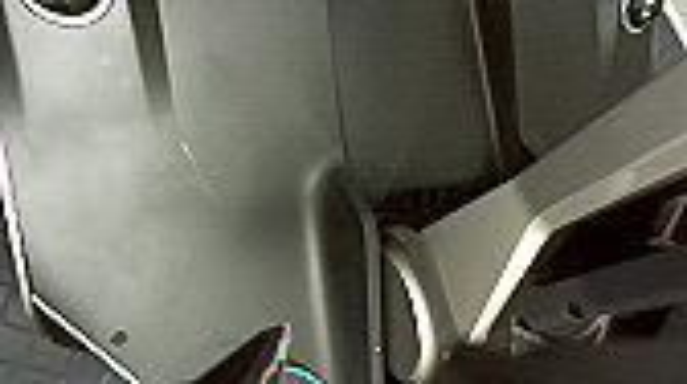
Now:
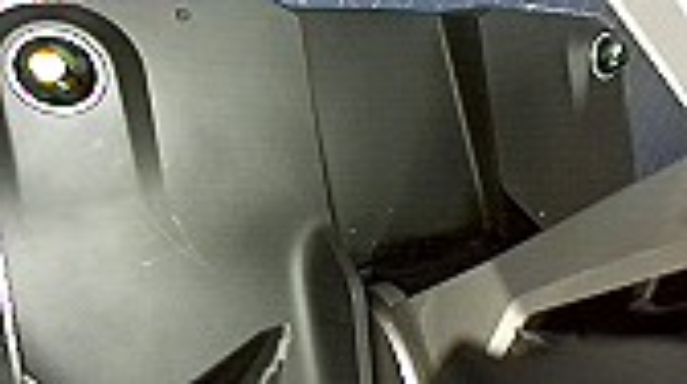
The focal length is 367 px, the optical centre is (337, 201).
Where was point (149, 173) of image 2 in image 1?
[158, 97]
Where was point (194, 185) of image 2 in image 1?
[205, 113]
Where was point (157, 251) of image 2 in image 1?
[166, 179]
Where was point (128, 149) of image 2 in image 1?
[137, 68]
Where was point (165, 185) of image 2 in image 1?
[175, 111]
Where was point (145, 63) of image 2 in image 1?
out of view
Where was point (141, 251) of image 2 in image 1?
[149, 178]
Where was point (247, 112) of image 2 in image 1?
[261, 39]
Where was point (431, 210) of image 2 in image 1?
[445, 159]
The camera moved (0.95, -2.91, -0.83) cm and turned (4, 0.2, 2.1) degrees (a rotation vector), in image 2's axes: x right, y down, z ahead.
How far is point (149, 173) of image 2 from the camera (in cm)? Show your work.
In image 1: (158, 97)
Lens distortion: small
Corrected for the turn = (158, 97) rotated by (-4, -0.2, -2.1) degrees = (156, 131)
Shift in y = 131 - 173 = -42 px
Pixels from centre = 131 - 201 = -70 px
Depth = (focal length × move down - pixels from centre × move ahead) / shift = (367 × (-2.91) - (-70) × (-0.83)) / (-42) = (-1067.97 - 58.1) / (-42) = -1126.07 / (-42) = 26.8 cm
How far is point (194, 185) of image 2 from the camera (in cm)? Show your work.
In image 1: (205, 113)
Lens distortion: small
Corrected for the turn = (205, 113) rotated by (-4, -0.2, -2.1) degrees = (203, 144)
Shift in y = 144 - 185 = -41 px
Pixels from centre = 144 - 201 = -57 px
Depth = (focal length × move down - pixels from centre × move ahead) / shift = (367 × (-2.91) - (-57) × (-0.83)) / (-41) = (-1067.97 - 47.31) / (-41) = -1115.28 / (-41) = 27.2 cm
